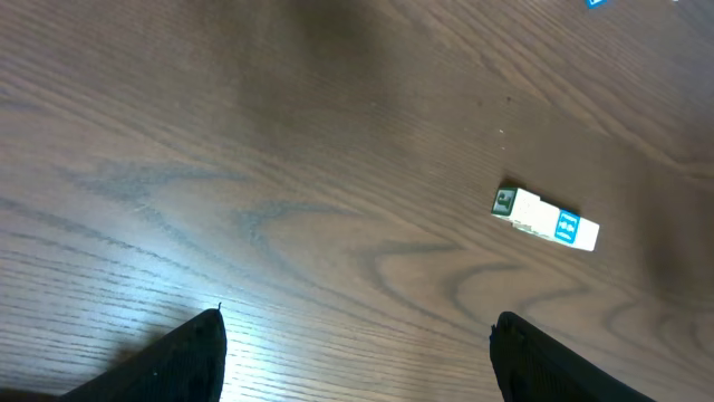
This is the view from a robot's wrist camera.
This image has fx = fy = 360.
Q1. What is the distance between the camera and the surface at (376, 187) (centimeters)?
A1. About 33.4 centimeters

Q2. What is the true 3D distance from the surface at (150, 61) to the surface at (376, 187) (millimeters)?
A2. About 206 millimeters

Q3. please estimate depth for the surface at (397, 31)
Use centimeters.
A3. About 33.5 centimeters

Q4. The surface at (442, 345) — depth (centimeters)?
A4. About 36.6 centimeters

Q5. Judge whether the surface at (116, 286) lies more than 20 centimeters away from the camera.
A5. Yes

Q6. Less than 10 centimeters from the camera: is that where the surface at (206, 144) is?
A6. No

